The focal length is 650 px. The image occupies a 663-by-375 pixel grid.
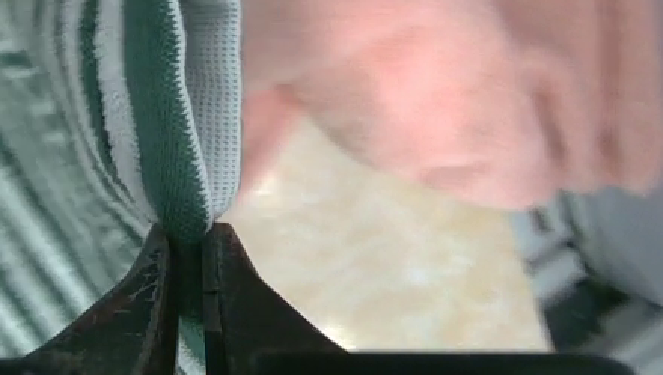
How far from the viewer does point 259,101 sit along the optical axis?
0.28 metres

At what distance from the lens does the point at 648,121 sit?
36.4 cm

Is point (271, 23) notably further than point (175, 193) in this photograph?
Yes

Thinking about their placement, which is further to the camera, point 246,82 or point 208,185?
point 246,82

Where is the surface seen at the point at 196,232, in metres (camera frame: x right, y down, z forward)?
(-0.027, 0.009, 0.127)

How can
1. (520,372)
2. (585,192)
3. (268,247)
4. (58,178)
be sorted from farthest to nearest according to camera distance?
(585,192) → (268,247) → (58,178) → (520,372)

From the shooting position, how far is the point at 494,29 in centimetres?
27.1

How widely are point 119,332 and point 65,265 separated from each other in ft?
0.66

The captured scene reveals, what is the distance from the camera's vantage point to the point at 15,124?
9.38 inches

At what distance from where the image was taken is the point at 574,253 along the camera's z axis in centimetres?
43.6

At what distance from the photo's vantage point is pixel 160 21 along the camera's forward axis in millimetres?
111

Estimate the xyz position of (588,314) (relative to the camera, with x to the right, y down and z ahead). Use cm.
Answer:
(16.0, 8.0, 45.5)

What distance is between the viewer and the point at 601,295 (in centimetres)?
46.1

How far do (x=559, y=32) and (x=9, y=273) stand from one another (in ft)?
0.87

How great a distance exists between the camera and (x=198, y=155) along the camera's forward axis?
0.395 feet

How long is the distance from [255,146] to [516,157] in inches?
5.00

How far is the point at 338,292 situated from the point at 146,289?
255mm

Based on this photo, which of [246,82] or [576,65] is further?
[576,65]

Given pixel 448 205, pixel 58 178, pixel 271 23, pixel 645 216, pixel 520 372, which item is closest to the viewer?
pixel 520 372

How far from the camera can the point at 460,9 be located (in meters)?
0.25

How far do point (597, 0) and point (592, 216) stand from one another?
0.554ft

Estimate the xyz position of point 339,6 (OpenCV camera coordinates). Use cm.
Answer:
(0.2, -6.3, 22.6)
